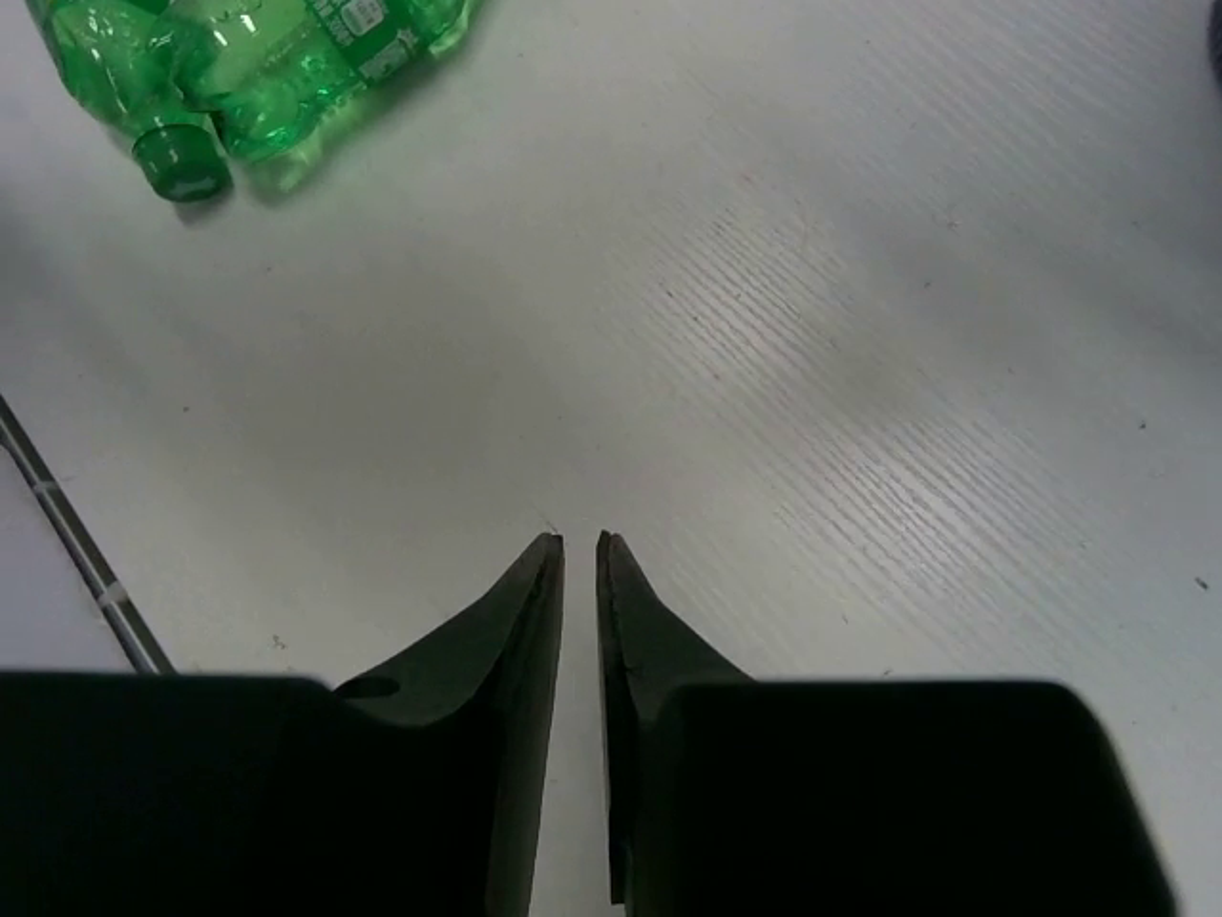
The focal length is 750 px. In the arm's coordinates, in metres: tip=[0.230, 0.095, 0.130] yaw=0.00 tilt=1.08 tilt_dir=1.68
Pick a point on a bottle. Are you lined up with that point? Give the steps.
Bottle: pixel (96, 39)
Spot straight below the gripper: (662, 576)
Error right in the image ≈ -0.220 m
Error up in the image ≈ 0.210 m
Image right, in the arm's axes = (cos(yaw), sin(yaw)) = (cos(0.00), sin(0.00)) = (1.000, 0.000)
Image up, in the arm's axes = (-sin(yaw), cos(yaw)) = (0.000, 1.000)
Move = error right · image right + error up · image up = -0.220 · (1.000, 0.000) + 0.210 · (0.000, 1.000) = (-0.220, 0.210) m
New position = tip + move = (0.230, 0.095) + (-0.220, 0.210) = (0.010, 0.305) m
Length of the move = √((-0.220)² + 0.210²) = 0.304 m
Lined up (within 0.02 m)? 0.304 ≥ 0.02, so no
